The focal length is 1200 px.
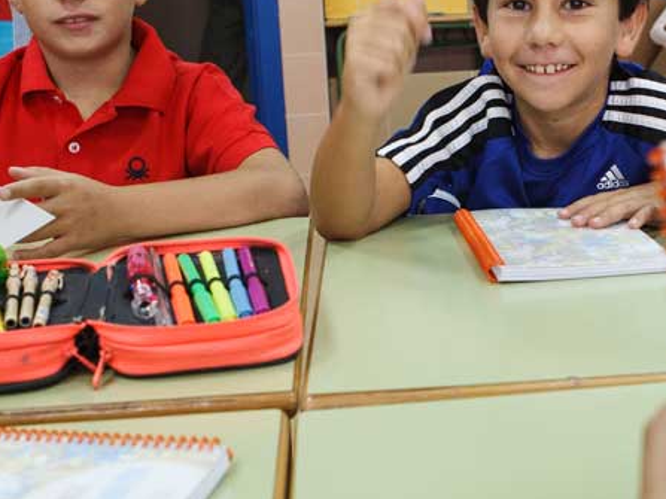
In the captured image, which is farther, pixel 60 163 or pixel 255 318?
pixel 60 163

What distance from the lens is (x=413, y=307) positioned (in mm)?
1222

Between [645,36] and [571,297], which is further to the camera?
[645,36]

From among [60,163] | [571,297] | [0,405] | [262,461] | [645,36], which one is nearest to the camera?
[262,461]

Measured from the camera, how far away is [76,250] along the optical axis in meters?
1.47

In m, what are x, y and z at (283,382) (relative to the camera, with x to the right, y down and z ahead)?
(-0.04, 0.11, 1.02)

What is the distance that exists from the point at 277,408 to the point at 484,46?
0.97m

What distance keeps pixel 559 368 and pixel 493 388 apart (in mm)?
72

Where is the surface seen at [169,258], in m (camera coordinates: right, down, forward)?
(-0.16, 0.01, 1.24)

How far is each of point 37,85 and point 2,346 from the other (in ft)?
2.80

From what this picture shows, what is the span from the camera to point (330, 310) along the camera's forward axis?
1241 millimetres

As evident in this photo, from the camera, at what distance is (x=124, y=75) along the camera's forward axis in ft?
6.29

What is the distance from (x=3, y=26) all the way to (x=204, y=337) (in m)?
1.75

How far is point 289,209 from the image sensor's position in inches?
66.9

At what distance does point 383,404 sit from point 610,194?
615 mm

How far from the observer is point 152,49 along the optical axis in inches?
74.6

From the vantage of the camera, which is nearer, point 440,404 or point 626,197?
point 440,404

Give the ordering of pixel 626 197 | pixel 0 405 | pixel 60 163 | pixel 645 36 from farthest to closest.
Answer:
pixel 645 36, pixel 60 163, pixel 626 197, pixel 0 405

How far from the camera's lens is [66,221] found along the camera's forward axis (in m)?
1.43

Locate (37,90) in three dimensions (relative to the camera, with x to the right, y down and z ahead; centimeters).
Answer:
(-42, -23, 183)

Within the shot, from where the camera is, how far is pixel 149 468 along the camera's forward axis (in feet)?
2.69

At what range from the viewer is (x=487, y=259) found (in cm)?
131

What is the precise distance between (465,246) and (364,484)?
66 cm
